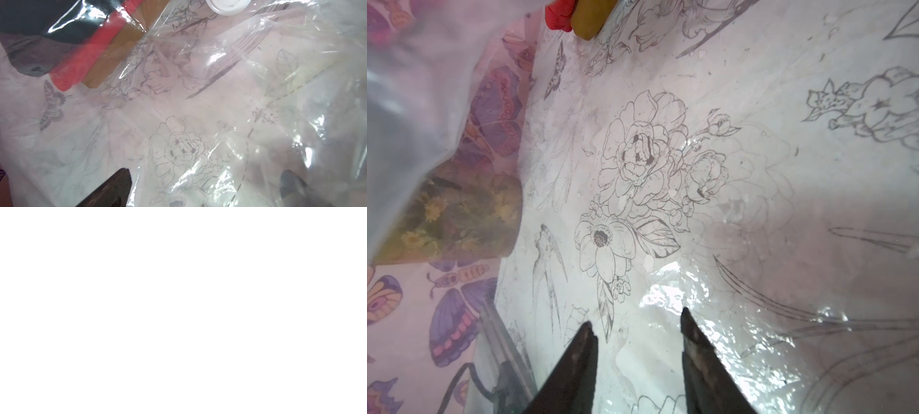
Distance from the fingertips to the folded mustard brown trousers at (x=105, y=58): two hundred thirty-two millimetres.
